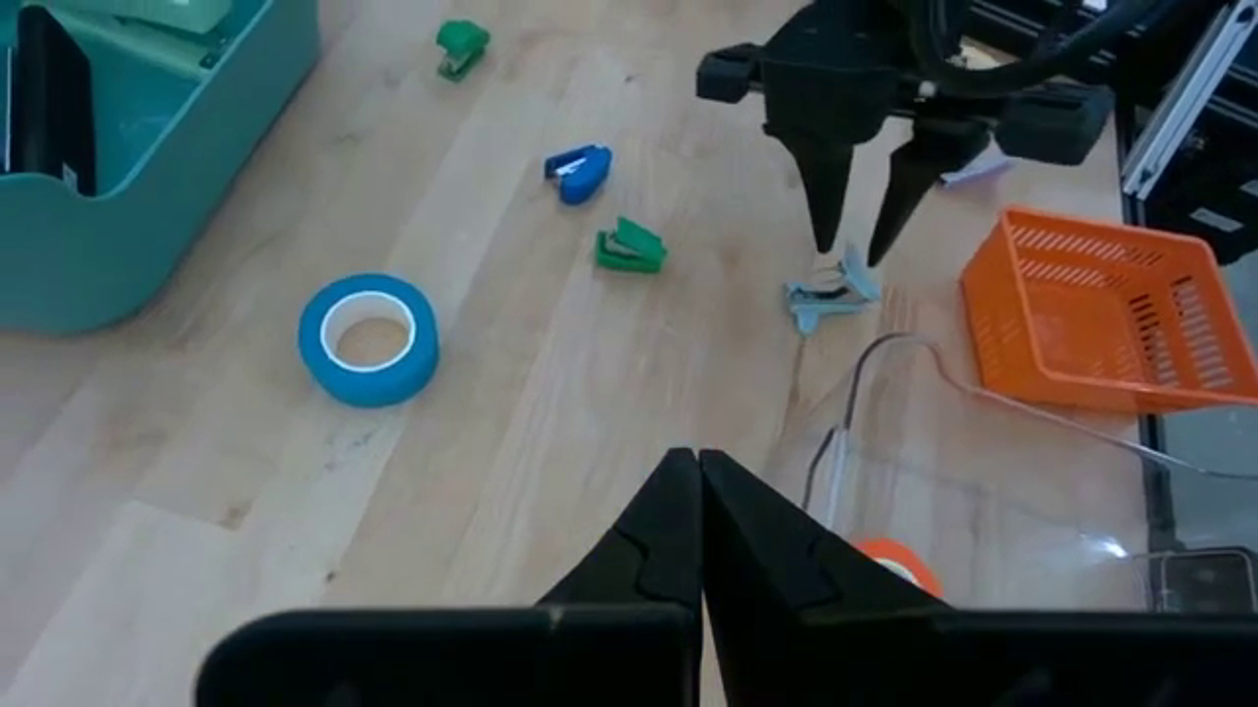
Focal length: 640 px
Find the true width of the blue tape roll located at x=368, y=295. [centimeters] roughly 6.1 cm
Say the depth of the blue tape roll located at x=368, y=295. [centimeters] roughly 30.7 cm
